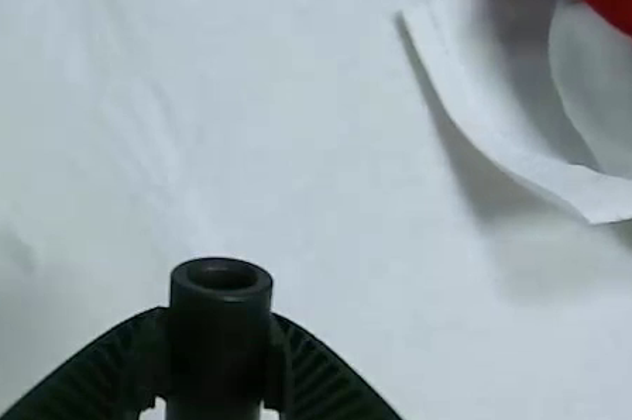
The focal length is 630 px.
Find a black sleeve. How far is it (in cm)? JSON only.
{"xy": [220, 295], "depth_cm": 12.5}
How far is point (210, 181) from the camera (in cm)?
24.0
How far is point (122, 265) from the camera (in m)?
0.235
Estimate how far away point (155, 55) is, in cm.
24.5
